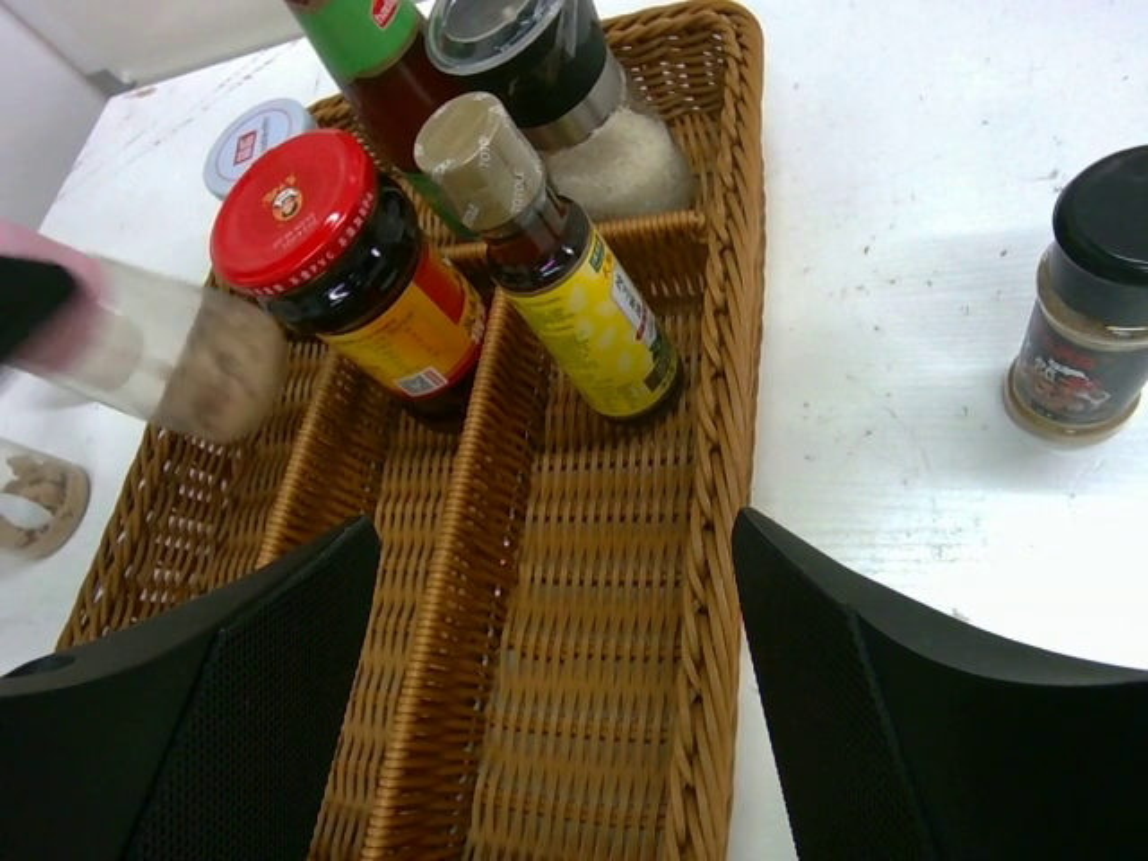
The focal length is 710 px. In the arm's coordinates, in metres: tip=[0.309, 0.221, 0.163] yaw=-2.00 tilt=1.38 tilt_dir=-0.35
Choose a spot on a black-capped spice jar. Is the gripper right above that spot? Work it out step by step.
Black-capped spice jar: pixel (1086, 305)
Where the gripper would land: (669, 616)
Offset right in the picture ≈ 0.126 m
Offset up in the picture ≈ 0.061 m
Picture right, in the arm's axes = (cos(yaw), sin(yaw)) = (cos(-2.00), sin(-2.00)) = (-0.416, -0.909)
Picture up, in the arm's axes = (-sin(yaw), cos(yaw)) = (0.909, -0.416)
Move = offset right × picture right + offset up × picture up = 0.126 × (-0.416, -0.909) + 0.061 × (0.909, -0.416) = (0.003, -0.140) m
Target = tip + move = (0.309, 0.221) + (0.003, -0.140) = (0.312, 0.081) m
Distance to move = √(0.003² + (-0.140)²) = 0.140 m
Lined up (within 0.02 m)? 0.140 ≥ 0.02, so no
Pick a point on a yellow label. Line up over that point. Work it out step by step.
Yellow label: pixel (565, 289)
Where the gripper would land: (669, 616)
Offset right in the picture ≈ -0.012 m
Offset up in the picture ≈ 0.093 m
Picture right, in the arm's axes = (cos(yaw), sin(yaw)) = (cos(-2.00), sin(-2.00)) = (-0.416, -0.909)
Picture up, in the arm's axes = (-sin(yaw), cos(yaw)) = (0.909, -0.416)
Move = offset right × picture right + offset up × picture up = -0.012 × (-0.416, -0.909) + 0.093 × (0.909, -0.416) = (0.090, -0.028) m
Target = tip + move = (0.309, 0.221) + (0.090, -0.028) = (0.399, 0.193) m
Distance to move = √(0.090² + (-0.028)²) = 0.094 m
Lined up before moving (within 0.02 m)? 0.094 ≥ 0.02, so no
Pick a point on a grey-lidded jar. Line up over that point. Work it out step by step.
Grey-lidded jar: pixel (540, 81)
Where the gripper would land: (669, 616)
Offset right in the picture ≈ -0.012 m
Offset up in the picture ≈ 0.174 m
Picture right, in the arm's axes = (cos(yaw), sin(yaw)) = (cos(-2.00), sin(-2.00)) = (-0.416, -0.909)
Picture up, in the arm's axes = (-sin(yaw), cos(yaw)) = (0.909, -0.416)
Move = offset right × picture right + offset up × picture up = -0.012 × (-0.416, -0.909) + 0.174 × (0.909, -0.416) = (0.163, -0.061) m
Target = tip + move = (0.309, 0.221) + (0.163, -0.061) = (0.472, 0.160) m
Distance to move = √(0.163² + (-0.061)²) = 0.174 m
Lined up before moving (within 0.02 m)? 0.174 ≥ 0.02, so no
